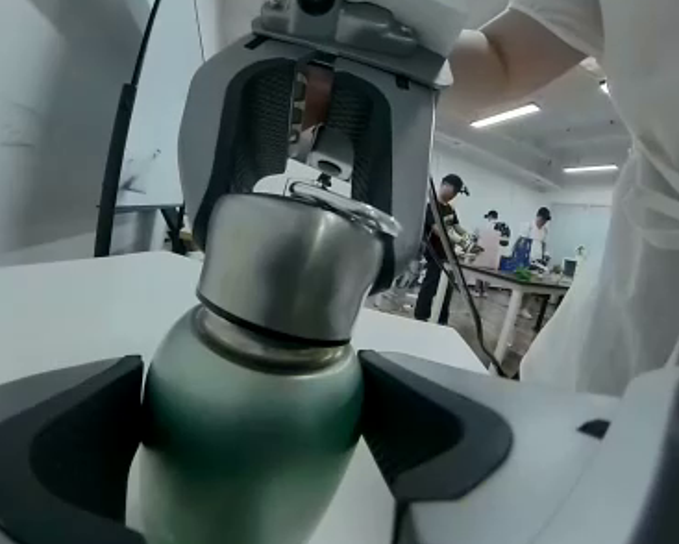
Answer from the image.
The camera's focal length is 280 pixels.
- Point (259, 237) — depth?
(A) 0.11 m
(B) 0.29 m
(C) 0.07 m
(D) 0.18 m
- (C)
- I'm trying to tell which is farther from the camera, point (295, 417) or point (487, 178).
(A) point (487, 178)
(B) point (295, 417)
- (A)
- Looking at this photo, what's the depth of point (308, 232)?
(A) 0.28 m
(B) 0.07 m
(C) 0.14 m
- (B)
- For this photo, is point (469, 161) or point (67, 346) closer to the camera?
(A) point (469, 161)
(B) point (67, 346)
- (B)
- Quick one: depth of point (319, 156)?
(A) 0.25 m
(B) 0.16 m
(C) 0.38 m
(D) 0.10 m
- (B)
